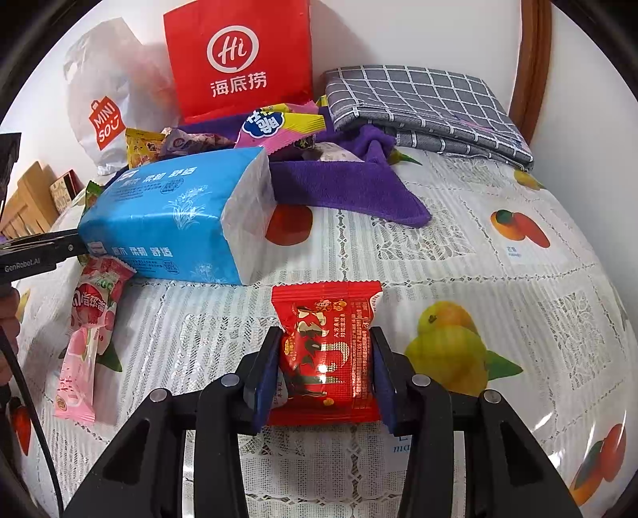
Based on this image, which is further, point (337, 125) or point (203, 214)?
point (337, 125)

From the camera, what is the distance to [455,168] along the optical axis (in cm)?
25.5

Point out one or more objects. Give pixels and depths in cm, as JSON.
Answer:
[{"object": "flat red snack packet", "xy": [326, 350], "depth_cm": 9.7}, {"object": "tissue pack", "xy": [172, 215], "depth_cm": 11.0}, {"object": "fruit-print tablecloth", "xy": [477, 259], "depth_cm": 15.7}, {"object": "folded grey checked cloth", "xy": [422, 108], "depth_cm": 27.7}]

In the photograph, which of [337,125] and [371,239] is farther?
[337,125]

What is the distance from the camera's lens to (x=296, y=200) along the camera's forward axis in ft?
0.644

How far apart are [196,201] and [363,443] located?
14.2 cm

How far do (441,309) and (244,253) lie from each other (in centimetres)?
12.2

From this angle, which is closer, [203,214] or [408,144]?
[203,214]

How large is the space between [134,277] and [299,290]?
0.141 m

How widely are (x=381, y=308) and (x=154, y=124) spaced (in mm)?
462

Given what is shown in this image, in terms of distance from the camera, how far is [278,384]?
9.3cm

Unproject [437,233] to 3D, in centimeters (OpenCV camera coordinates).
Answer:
(8.8, -2.9, 17.5)

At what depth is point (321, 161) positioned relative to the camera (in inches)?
6.99

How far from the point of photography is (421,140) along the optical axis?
0.268 meters

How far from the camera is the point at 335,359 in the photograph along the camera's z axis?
0.313 feet

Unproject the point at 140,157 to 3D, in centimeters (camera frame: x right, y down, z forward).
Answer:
(-21.5, -13.3, 20.3)

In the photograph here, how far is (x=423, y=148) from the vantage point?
0.904 ft

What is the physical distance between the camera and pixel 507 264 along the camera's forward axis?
0.502 ft
